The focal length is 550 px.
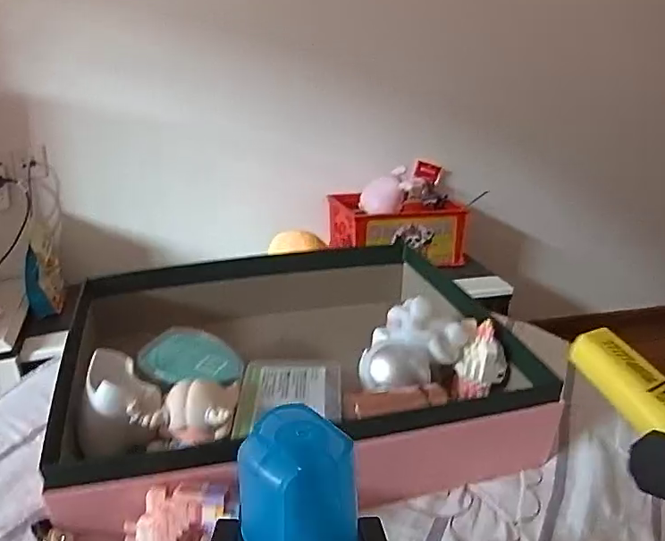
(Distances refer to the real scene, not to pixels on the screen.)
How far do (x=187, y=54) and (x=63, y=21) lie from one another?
0.327 metres

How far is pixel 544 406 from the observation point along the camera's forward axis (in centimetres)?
28.5

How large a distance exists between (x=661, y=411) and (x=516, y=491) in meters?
0.162

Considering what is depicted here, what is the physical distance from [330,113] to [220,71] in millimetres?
311

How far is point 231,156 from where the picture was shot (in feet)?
4.606

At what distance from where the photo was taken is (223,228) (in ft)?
4.787

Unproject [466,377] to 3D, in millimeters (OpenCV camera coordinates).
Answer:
(85, 65, 338)

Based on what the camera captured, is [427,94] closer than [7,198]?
No

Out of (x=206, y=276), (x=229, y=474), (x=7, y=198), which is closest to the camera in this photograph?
(x=229, y=474)

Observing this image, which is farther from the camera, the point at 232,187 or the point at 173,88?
the point at 232,187

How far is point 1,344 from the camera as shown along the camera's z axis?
3.237 ft

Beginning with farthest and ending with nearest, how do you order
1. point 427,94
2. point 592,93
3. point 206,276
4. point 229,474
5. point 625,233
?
point 625,233 → point 592,93 → point 427,94 → point 206,276 → point 229,474

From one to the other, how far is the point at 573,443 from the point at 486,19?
149.9 centimetres

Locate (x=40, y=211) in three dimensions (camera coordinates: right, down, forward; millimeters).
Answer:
(-734, -183, 1272)

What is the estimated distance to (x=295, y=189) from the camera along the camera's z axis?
1488 mm

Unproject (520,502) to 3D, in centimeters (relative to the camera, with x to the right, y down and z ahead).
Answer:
(10.6, 12.2, 27.2)

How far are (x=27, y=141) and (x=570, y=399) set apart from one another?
1325 mm

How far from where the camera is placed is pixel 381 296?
496 millimetres

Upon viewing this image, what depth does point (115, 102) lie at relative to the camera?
1.261m

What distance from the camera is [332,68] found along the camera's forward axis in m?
1.412

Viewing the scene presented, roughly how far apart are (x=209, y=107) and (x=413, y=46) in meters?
0.585

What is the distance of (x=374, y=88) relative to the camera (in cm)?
146.5

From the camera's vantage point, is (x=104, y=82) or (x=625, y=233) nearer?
(x=104, y=82)
